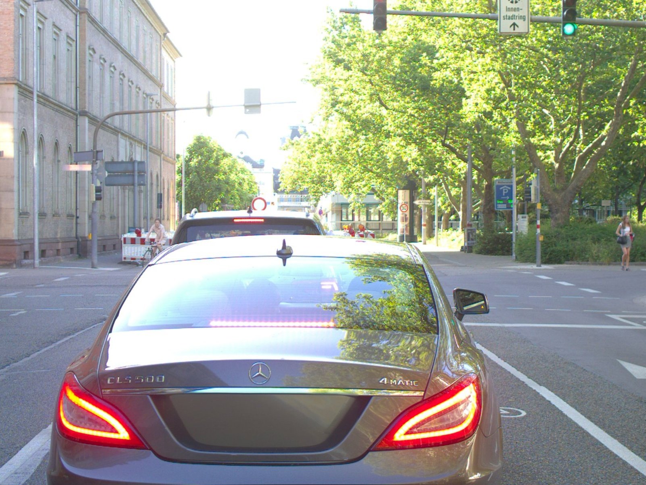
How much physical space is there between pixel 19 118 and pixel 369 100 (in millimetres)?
30265

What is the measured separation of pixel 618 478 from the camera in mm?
8429

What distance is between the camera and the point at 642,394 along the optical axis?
12592 millimetres

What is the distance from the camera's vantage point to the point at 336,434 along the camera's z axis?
4.93 metres

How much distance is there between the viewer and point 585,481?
8.25 m

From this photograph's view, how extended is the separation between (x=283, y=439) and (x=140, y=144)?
6566cm

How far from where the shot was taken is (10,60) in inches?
1740

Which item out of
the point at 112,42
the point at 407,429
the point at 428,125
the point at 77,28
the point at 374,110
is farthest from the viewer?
the point at 374,110

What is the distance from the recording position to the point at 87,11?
183ft

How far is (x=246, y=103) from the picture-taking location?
4784cm

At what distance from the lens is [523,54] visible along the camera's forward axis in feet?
181

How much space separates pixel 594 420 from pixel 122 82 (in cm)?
5496

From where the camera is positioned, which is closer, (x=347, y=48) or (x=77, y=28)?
(x=77, y=28)

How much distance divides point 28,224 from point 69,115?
8.59 m

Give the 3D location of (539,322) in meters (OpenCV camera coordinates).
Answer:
(3.35, 1.23, 21.42)

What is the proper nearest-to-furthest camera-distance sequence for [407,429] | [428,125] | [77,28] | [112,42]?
[407,429]
[77,28]
[112,42]
[428,125]

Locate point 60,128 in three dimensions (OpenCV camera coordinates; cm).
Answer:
(-951, -411, 5002)

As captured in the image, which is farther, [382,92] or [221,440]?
[382,92]

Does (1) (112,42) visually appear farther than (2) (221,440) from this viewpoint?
Yes

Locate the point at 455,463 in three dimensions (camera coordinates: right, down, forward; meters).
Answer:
(0.47, 0.78, 4.94)

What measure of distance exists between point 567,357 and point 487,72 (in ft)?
135

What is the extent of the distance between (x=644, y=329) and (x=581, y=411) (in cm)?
978

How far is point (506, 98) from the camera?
52456mm
